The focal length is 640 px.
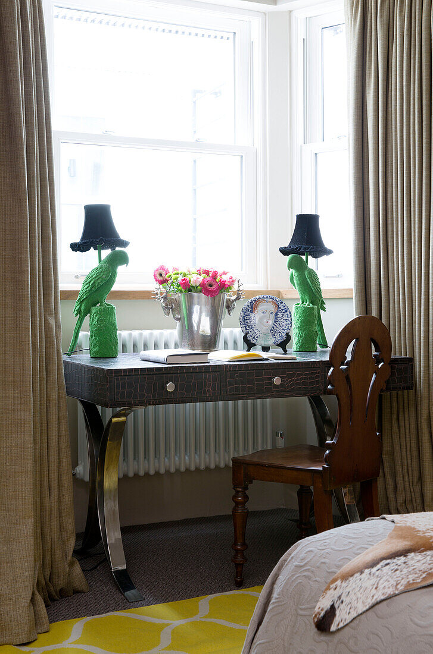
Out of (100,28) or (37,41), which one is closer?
(37,41)

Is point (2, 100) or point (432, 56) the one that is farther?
point (432, 56)

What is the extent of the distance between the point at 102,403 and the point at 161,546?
89 centimetres

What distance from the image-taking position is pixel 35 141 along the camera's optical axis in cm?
203

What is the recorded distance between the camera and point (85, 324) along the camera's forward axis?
8.80 feet

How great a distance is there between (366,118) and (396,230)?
19.9 inches

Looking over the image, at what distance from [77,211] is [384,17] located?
58.9 inches

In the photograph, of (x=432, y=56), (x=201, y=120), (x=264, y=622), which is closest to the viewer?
(x=264, y=622)

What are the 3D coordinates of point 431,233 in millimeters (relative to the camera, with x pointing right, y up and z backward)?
(828, 359, -2459)

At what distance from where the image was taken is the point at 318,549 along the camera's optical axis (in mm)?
1073

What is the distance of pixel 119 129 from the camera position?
9.36 ft

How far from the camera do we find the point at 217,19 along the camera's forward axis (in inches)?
119

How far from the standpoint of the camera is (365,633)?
85 cm

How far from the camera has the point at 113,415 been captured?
2111 millimetres

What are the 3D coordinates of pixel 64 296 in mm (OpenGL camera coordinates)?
(-619, 124, -2592)

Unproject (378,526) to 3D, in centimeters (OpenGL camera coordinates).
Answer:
(28, -35, -111)

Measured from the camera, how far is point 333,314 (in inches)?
117

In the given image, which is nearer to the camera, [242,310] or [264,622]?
[264,622]

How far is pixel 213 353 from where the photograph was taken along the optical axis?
2.34 meters

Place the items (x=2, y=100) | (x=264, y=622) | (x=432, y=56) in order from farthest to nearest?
1. (x=432, y=56)
2. (x=2, y=100)
3. (x=264, y=622)

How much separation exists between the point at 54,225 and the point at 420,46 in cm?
158

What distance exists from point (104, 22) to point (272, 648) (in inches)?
105

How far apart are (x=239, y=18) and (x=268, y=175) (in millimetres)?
752
